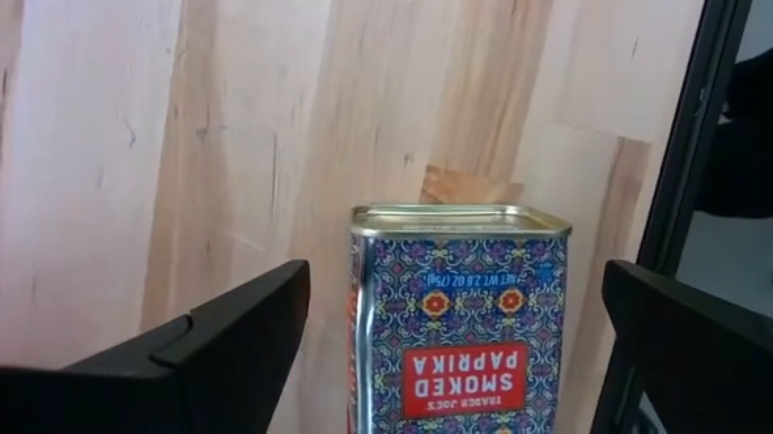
State the lateral offset of the black frame rail @ (687, 186) with respect to the gripper tips. [metres] Leave out the unit. Use signs: + is left.
-0.102
need the TCP aimed at the small tin labelled smoked paprika @ (458, 319), camera frame up or down?
down
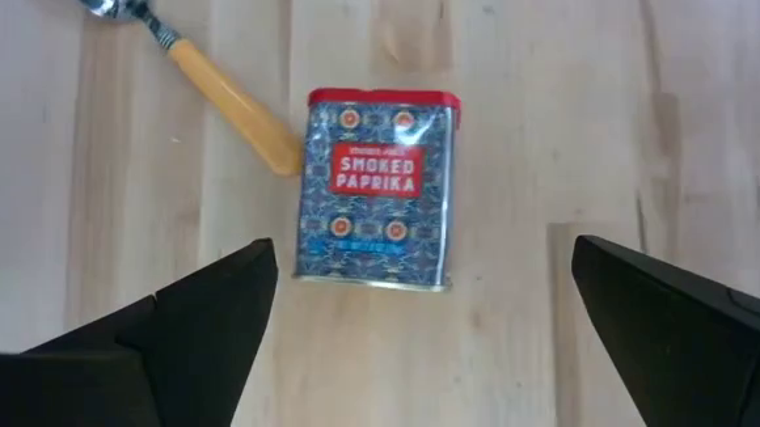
State the lateral offset of the smoked paprika tin @ (378, 190) with respect to the gripper tips. [metres] Leave out the unit. Count left as positive.
0.018
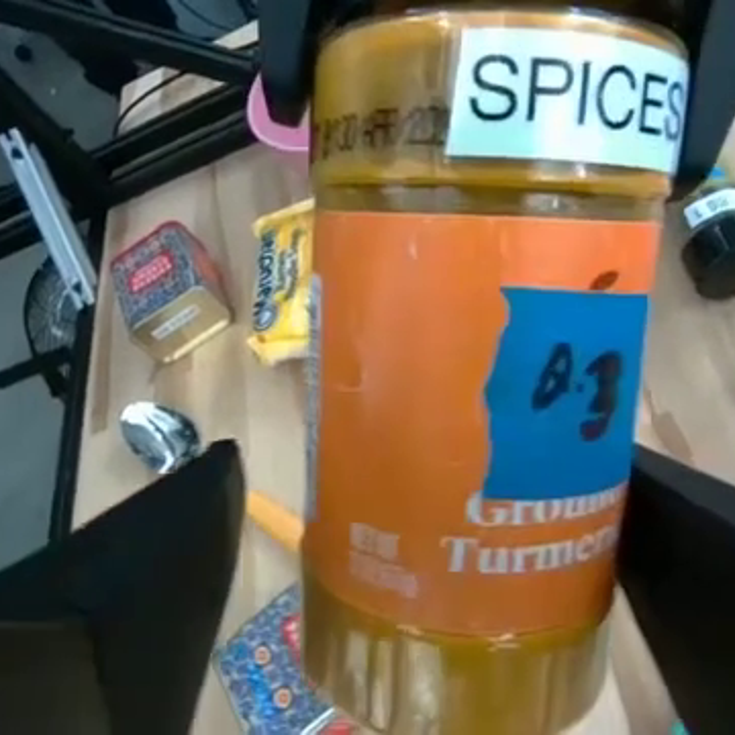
State the lateral offset of the orange turmeric jar @ (486, 368) with respect to the gripper tips. [metres] Leave out the unit. Count left as positive.
-0.002
